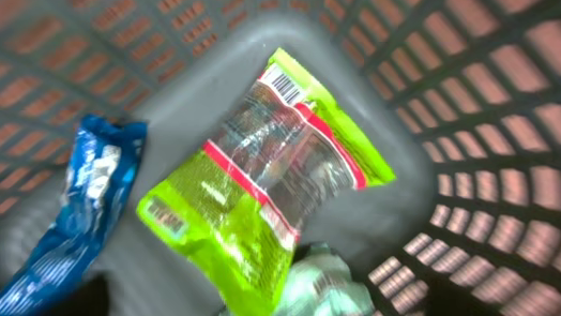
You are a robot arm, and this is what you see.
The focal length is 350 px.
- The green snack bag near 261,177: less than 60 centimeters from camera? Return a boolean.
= True
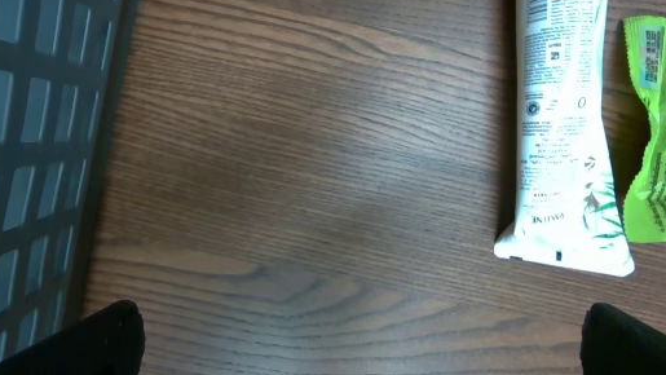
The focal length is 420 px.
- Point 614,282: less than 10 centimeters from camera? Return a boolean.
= False
